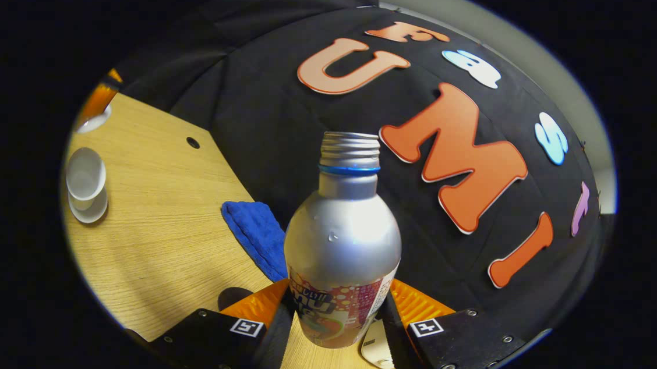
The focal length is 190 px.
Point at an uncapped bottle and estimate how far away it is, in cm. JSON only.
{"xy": [343, 245], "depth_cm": 7.6}
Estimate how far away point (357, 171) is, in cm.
7.8
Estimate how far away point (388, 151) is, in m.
0.427
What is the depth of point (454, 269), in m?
0.382
